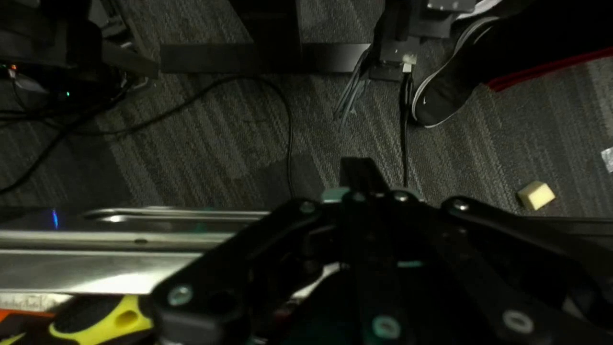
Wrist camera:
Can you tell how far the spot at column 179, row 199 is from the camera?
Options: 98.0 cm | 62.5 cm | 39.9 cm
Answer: 98.0 cm
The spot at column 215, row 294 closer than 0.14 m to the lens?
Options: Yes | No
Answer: Yes
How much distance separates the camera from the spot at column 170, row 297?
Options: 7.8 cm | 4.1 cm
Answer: 7.8 cm
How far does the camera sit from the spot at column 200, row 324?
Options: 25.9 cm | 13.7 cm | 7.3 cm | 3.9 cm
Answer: 7.3 cm
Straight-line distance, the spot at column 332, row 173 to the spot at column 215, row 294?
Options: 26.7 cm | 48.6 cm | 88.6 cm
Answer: 88.6 cm
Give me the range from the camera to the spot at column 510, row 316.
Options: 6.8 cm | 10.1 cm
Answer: 6.8 cm
